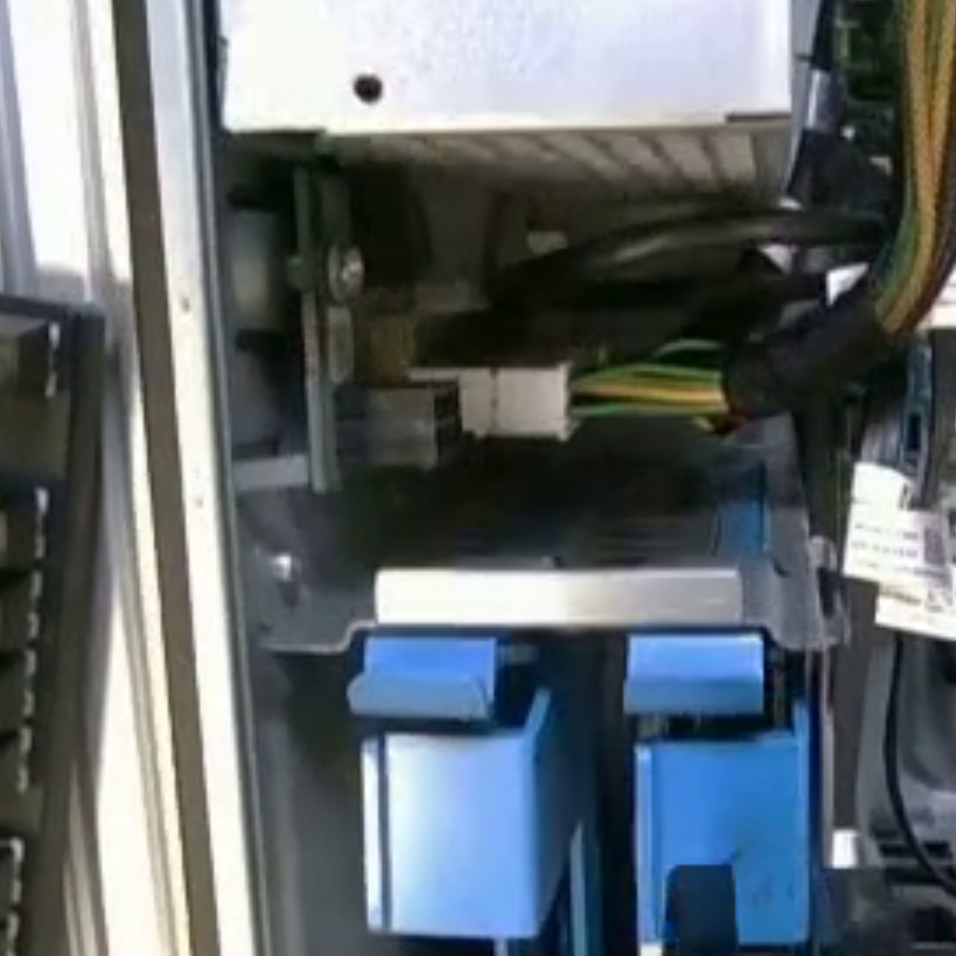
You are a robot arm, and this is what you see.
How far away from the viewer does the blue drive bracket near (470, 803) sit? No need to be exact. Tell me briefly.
0.17 meters from the camera.

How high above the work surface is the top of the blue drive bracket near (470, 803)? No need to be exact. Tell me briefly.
Its top is 0.16 meters up.

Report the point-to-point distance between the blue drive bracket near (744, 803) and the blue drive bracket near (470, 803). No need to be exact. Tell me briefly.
roughly 0.03 meters

